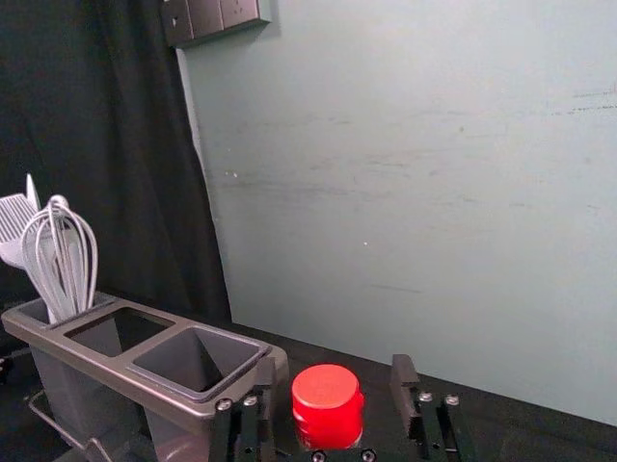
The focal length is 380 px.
[request] Estimate the real-world distance between point (x=150, y=141) and the point at (x=326, y=394). Roughly is fine.
[reply] Straight line: 83 cm.
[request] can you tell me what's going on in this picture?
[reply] a gripper's two black fingers are on either side of a small red object on a dark surface, next to a grey utensil holder with a whisk in it and a plain pale wall behind.
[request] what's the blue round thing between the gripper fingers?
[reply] it's red, not blue, and looks like a small cylinder
[request] whats closer to the camera point (x=467, y=94) or point (x=150, y=141)
[reply] The nearer one is point (x=467, y=94).
[request] camera to point (x=229, y=291) longer than camera to the point at (x=326, y=394)?
[reply] Yes
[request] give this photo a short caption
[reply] gripper and red object beside a utensil holder
[request] Between point (x=83, y=310) and point (x=229, y=291), how far is it? Roughly is fine.
[reply] About 75 cm, straight-line.
